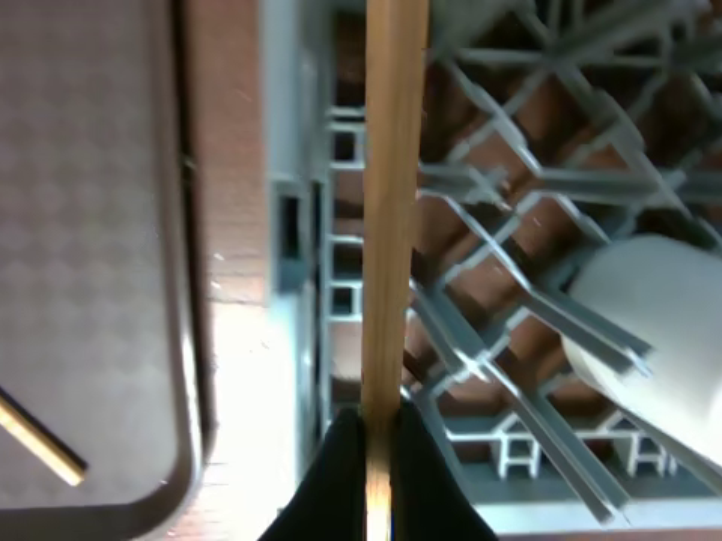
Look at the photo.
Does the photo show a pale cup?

yep

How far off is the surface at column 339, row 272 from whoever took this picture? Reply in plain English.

From the lens, the surface at column 339, row 272 is about 218 mm away.

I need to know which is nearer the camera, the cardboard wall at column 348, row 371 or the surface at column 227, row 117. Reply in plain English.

I don't see any cardboard wall in this image.

